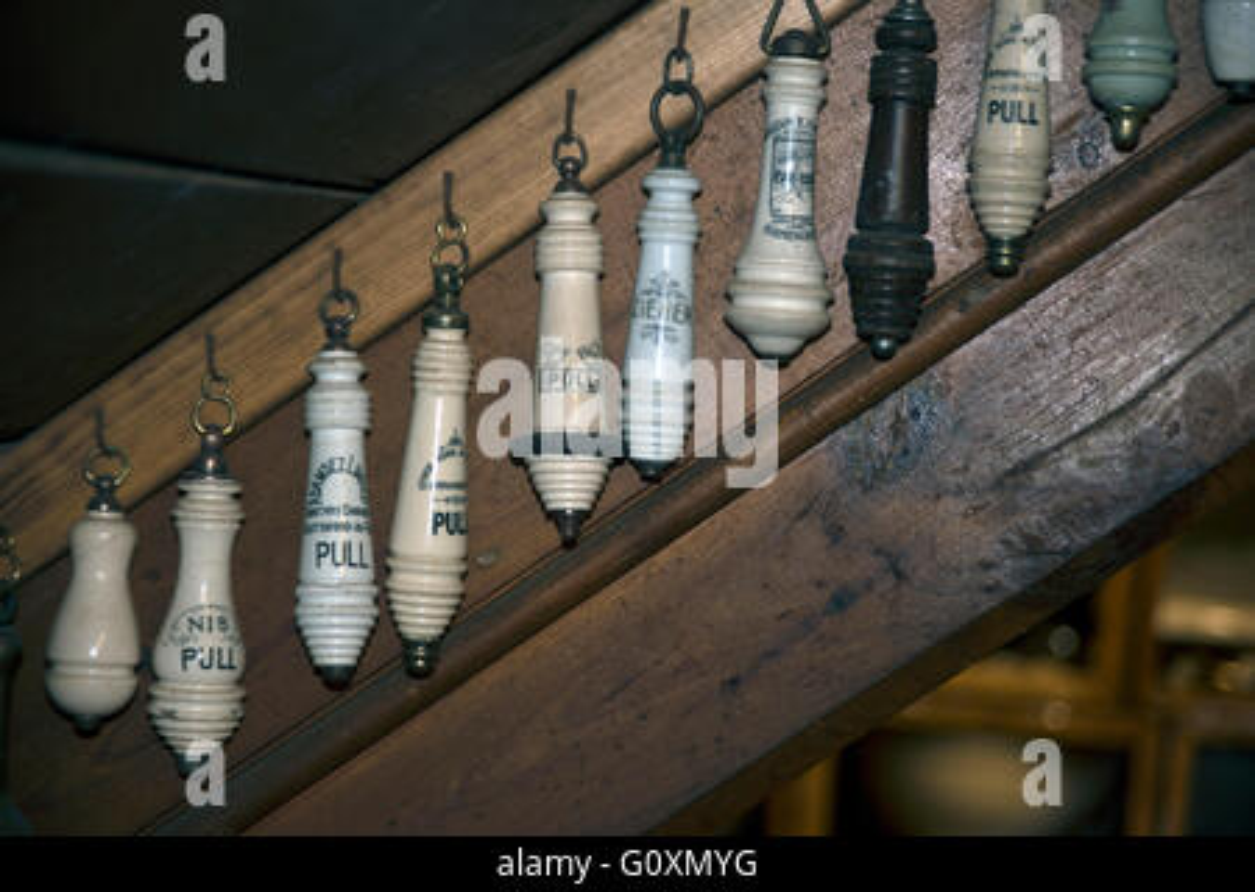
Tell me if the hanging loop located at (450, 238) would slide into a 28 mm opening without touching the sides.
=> Yes
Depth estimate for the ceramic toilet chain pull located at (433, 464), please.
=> 934 mm
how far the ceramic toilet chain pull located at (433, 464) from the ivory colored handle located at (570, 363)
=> 64 mm
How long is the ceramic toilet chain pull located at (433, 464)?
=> 185 mm
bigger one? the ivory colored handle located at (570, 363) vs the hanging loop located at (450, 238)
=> The ivory colored handle
